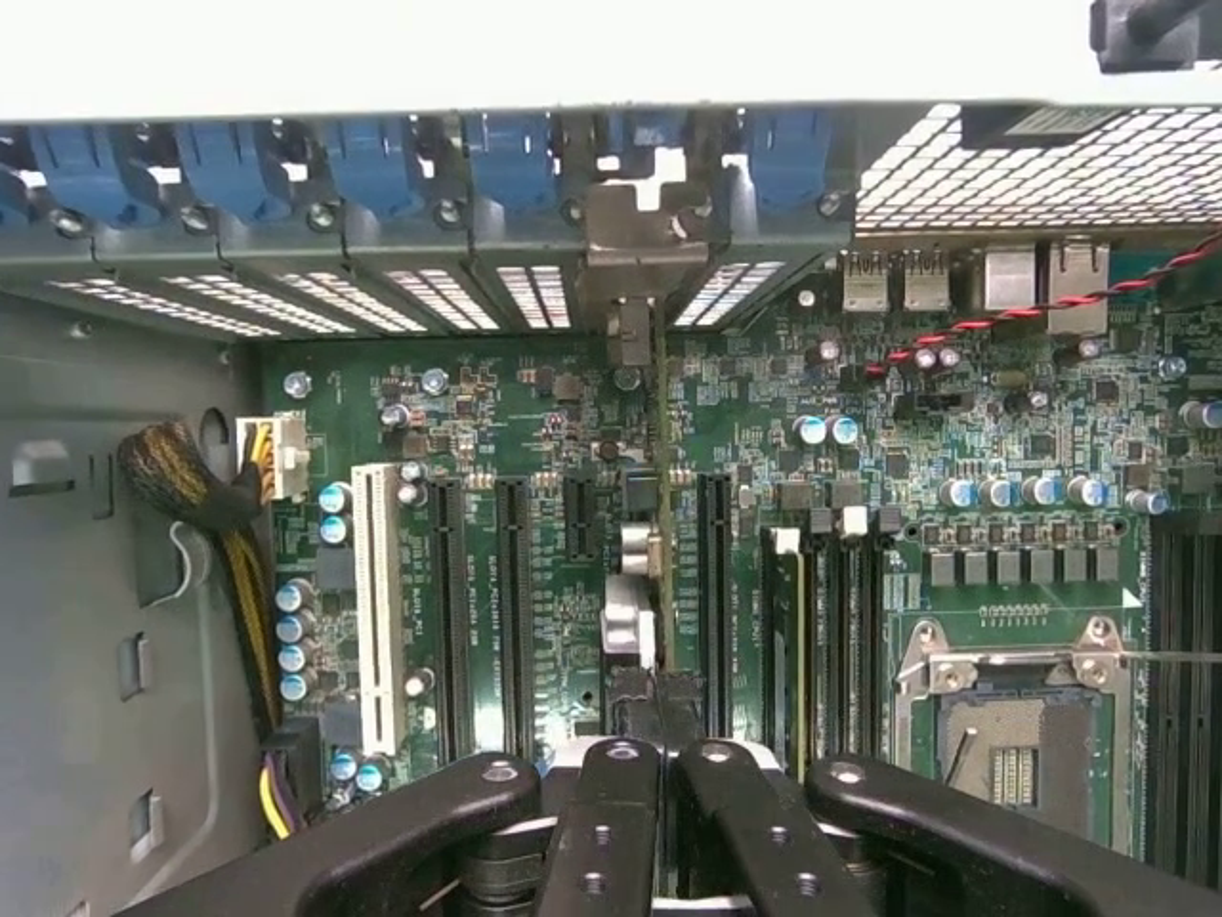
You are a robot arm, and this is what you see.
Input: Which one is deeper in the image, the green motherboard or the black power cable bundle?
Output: green motherboard
